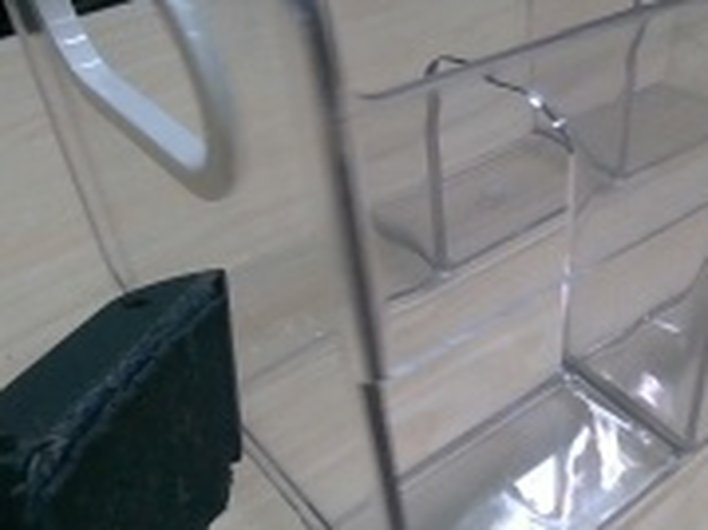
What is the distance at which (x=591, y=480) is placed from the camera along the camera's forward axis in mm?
200

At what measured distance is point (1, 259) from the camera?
12.20 inches

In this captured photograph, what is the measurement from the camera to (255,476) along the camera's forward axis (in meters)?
0.22

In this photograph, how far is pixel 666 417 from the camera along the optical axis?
210 mm

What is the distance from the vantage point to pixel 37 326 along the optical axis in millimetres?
278

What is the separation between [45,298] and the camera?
0.949ft

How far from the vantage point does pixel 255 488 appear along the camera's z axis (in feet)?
0.70
